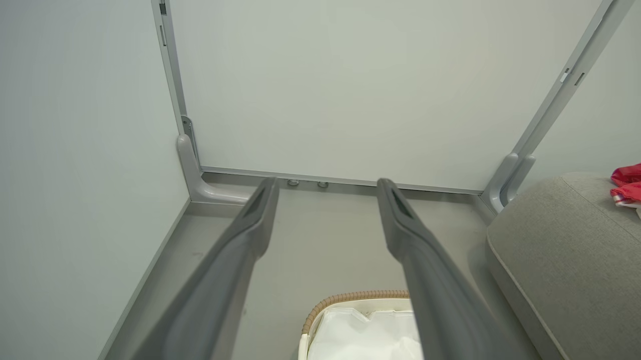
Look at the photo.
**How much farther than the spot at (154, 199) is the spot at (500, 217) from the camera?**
5 in.

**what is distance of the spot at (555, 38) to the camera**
22 in.

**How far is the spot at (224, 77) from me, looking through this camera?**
23 in.

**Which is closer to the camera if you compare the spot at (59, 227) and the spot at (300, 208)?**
The spot at (59, 227).

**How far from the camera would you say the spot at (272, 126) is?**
26 in.

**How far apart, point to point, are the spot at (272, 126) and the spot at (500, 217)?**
24 in.

